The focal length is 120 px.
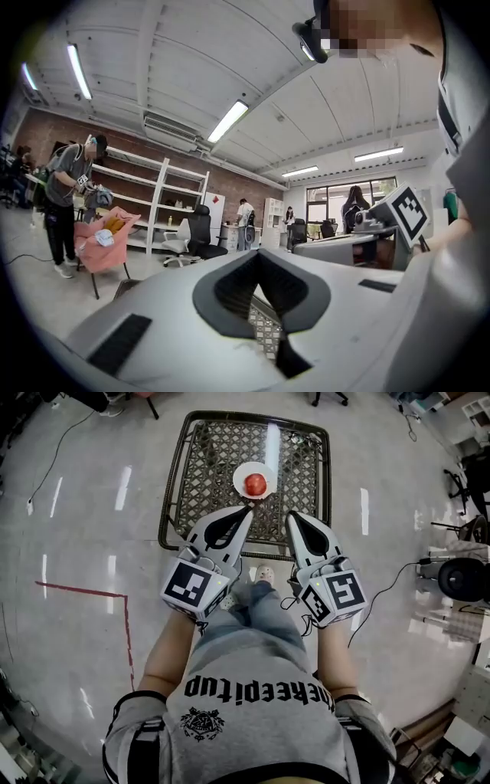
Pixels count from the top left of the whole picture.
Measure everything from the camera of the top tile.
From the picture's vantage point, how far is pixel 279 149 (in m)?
2.83

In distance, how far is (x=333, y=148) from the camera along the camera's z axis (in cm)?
207.9

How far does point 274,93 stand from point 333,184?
3.37 metres

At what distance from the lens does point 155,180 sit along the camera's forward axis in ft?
7.05

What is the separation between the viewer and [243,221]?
2.75m

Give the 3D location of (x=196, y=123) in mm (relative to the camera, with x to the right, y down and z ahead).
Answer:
(-1163, -1512, 2079)

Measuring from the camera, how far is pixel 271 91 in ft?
4.32

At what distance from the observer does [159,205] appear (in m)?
1.80

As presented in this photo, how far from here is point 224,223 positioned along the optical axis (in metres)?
2.97

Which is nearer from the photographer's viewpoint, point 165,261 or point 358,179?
point 165,261

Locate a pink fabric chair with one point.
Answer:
(103,237)

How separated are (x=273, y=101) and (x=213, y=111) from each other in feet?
3.59

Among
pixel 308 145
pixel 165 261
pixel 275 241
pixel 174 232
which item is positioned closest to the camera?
pixel 165 261

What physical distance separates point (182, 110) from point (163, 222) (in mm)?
2283

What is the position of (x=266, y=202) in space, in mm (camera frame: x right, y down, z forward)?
(562, 303, 4143)

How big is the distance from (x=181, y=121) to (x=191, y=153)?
0.91 metres

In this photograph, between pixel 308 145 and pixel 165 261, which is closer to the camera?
pixel 165 261

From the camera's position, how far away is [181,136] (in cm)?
211.5
